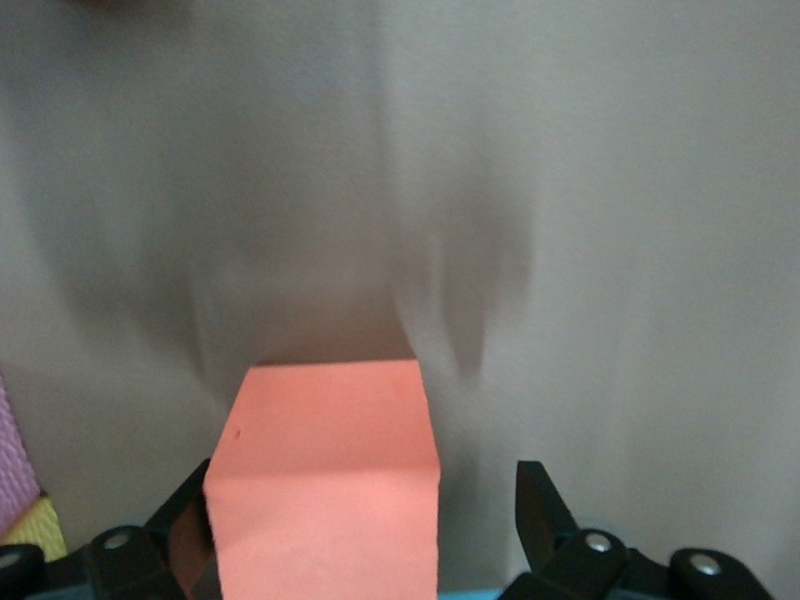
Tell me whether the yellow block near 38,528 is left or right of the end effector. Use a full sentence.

To bring the tool in line with the yellow block near 38,528, nudge it left.

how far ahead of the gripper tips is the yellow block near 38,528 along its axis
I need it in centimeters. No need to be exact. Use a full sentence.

In the pointing direction, the distance still to close between the jaws and the yellow block near 38,528 is 2 centimeters.

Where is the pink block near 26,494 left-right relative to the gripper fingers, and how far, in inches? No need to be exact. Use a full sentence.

To be in line with the pink block near 26,494, the fingertips should slide 5 inches to the left.

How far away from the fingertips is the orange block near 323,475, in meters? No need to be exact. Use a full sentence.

The straight-line distance between the gripper tips and the orange block near 323,475 is 0.05 meters.

